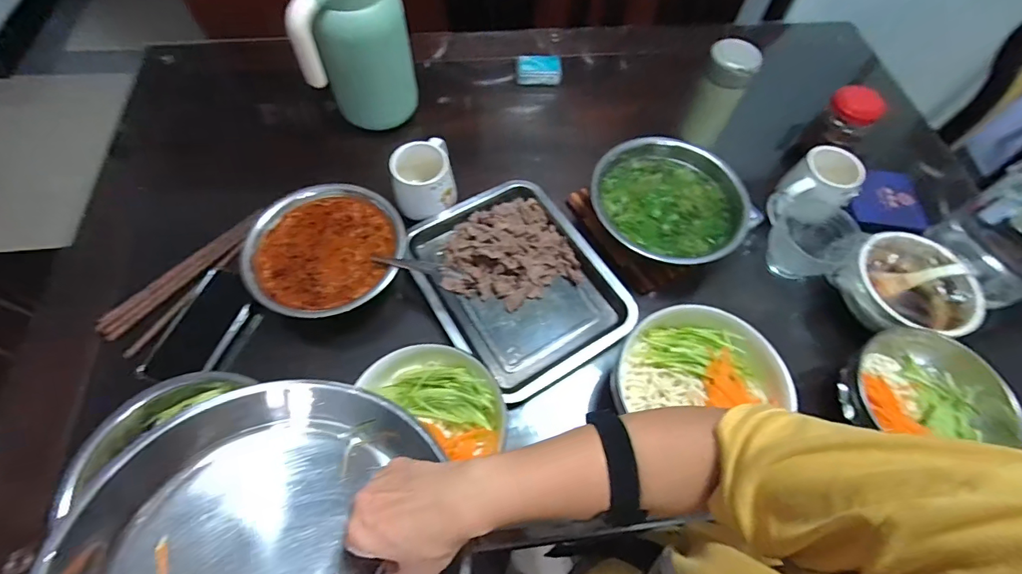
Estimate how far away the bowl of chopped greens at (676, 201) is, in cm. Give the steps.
Edge pixels: (595, 213), (761, 213)
Actual size ≈ 24.4 cm
Size in the image = 761 − 595 = 166 px
Focal length ≈ 450 px
Depth = focal length × actual size / size in the image = 450 × 24.4 / 166 = 66.1 cm
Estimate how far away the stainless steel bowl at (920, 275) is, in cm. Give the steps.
Edge pixels: (827, 279), (983, 290)
Actual size ≈ 21.2 cm
Size in the image = √((983 − 827)² + (290 − 279)²) = 156 px
Depth = focal length × actual size / size in the image = 450 × 21.2 / 156 = 61.2 cm
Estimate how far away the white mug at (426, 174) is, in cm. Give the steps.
Edge pixels: (413, 141), (432, 217)
Actual size ≈ 11.5 cm
Size in the image = √((432 − 413)² + (217 − 141)²) = 78 px
Depth = focal length × actual size / size in the image = 450 × 11.5 / 78 = 66.3 cm
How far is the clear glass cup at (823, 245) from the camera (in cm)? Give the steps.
Edge pixels: (767, 245), (868, 235)
Actual size ≈ 15.1 cm
Size in the image = √((868 − 767)² + (245 − 235)²) = 101 px
Depth = focal length × actual size / size in the image = 450 × 15.1 / 101 = 67.3 cm
